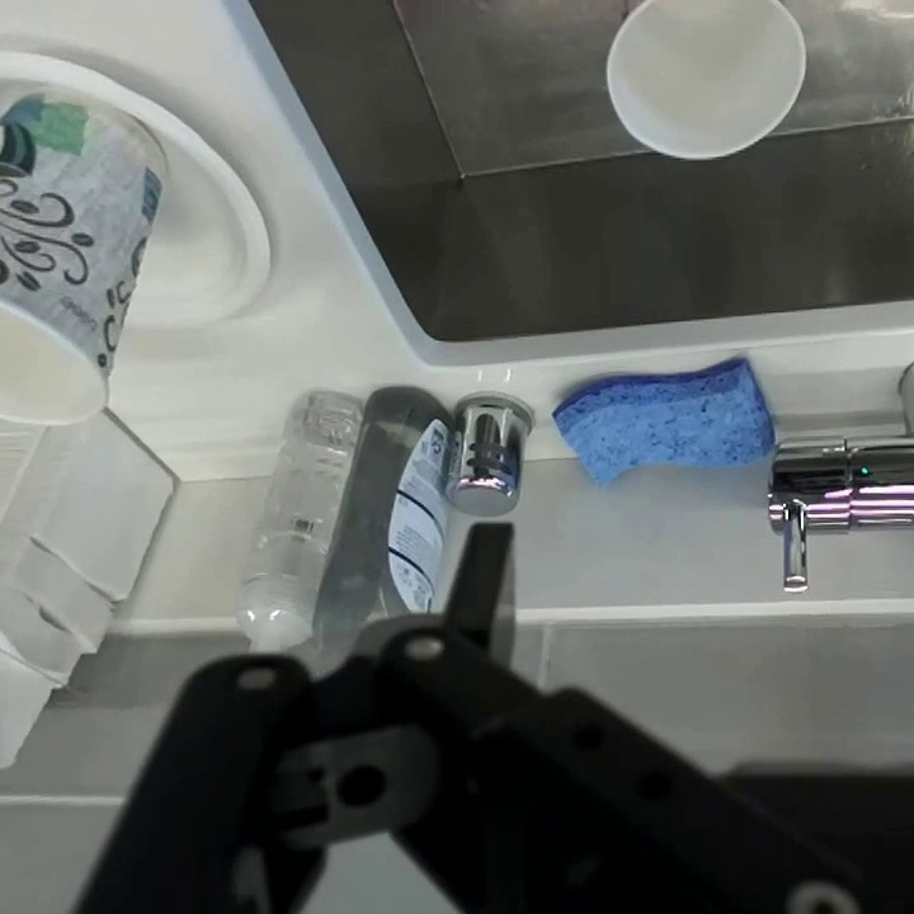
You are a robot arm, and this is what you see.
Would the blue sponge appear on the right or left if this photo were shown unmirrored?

Right

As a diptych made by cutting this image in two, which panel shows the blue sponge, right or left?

Right

